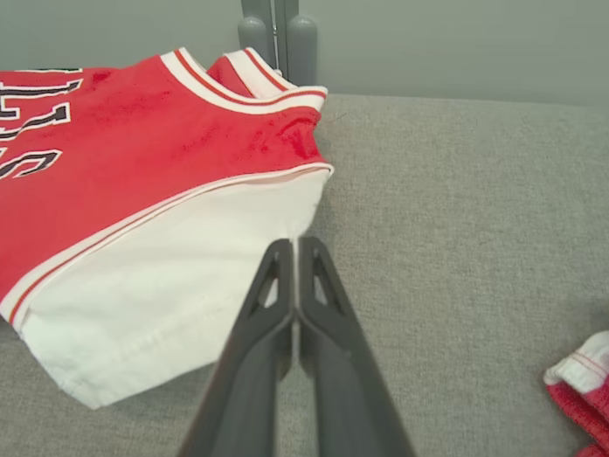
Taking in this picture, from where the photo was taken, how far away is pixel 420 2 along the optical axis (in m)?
0.530

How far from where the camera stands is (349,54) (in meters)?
0.603

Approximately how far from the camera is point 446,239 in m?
0.263

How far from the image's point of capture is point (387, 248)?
258 mm

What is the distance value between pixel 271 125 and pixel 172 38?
0.446 m

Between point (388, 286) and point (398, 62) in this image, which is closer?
point (388, 286)

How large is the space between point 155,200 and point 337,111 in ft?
0.574

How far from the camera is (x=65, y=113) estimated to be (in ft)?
0.824

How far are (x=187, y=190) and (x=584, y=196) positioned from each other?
25.0 centimetres

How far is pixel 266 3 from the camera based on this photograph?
54.4 centimetres

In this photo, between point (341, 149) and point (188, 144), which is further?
point (341, 149)

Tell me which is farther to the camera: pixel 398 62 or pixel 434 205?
pixel 398 62

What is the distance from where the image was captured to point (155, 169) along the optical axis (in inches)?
8.92

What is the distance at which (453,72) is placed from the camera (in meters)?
0.619

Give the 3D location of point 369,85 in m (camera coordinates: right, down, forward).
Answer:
(0.096, -0.213, 0.640)

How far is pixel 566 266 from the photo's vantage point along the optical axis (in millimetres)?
257

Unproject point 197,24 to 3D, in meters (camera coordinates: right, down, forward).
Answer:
(-0.147, -0.280, 0.572)

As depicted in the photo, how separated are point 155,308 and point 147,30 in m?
0.542

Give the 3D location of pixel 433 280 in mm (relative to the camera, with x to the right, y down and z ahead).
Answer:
(72, 29, 248)

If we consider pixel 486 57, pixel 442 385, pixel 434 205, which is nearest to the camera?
pixel 442 385

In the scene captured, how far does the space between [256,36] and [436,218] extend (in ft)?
1.397

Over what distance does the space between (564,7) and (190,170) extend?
1.755 feet

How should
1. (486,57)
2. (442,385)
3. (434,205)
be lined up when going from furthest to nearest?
(486,57) > (434,205) > (442,385)
